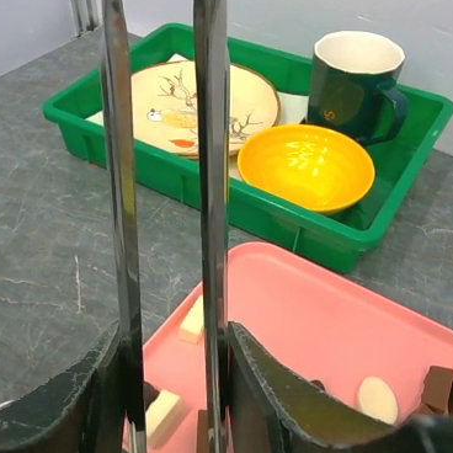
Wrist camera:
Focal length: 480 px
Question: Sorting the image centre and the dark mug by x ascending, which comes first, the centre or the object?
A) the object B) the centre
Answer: B)

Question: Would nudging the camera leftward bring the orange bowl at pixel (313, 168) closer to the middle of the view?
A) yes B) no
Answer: B)

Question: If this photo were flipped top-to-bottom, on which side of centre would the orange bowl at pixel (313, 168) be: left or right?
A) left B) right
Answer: B)

